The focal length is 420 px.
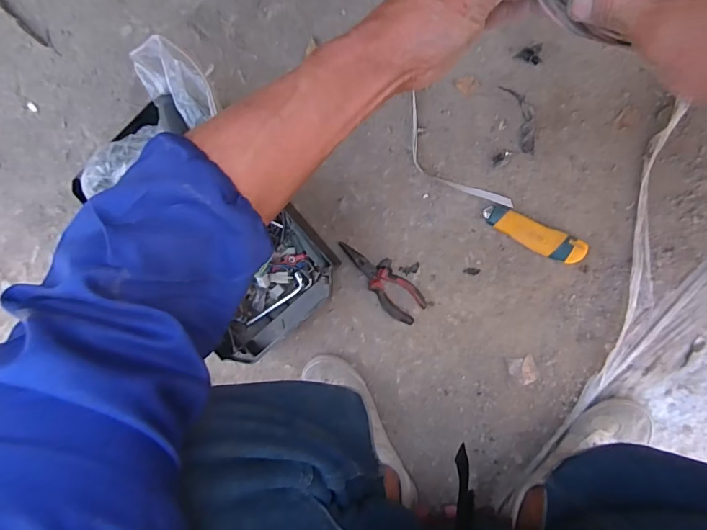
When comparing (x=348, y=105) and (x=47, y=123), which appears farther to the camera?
(x=47, y=123)

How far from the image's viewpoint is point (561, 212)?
23.83 inches

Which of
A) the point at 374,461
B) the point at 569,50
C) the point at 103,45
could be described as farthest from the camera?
the point at 103,45

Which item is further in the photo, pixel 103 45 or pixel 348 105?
pixel 103 45

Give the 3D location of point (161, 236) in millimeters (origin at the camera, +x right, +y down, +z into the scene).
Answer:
(-110, -16, 257)

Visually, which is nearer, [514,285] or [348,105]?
[348,105]

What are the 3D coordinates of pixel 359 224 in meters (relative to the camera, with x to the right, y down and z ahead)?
(0.011, -0.061, 0.645)

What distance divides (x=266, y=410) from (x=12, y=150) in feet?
2.186

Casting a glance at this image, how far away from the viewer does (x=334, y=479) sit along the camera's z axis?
0.310 metres

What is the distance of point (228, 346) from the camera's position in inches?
23.99

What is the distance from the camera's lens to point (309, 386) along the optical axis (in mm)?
477

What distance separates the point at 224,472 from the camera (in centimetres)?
24.5

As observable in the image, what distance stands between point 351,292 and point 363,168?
0.616 feet

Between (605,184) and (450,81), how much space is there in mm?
272

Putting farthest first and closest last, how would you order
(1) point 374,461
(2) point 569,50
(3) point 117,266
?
(2) point 569,50
(1) point 374,461
(3) point 117,266

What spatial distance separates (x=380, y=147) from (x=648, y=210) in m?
0.402

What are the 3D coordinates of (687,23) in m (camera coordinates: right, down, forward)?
(0.181, -0.131, 0.221)

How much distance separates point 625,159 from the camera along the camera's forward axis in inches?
23.18

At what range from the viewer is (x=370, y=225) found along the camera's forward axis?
644 millimetres

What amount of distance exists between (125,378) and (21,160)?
2.295ft

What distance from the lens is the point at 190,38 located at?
67.3 cm

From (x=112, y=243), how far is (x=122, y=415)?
9.4 centimetres

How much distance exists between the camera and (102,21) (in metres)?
0.701
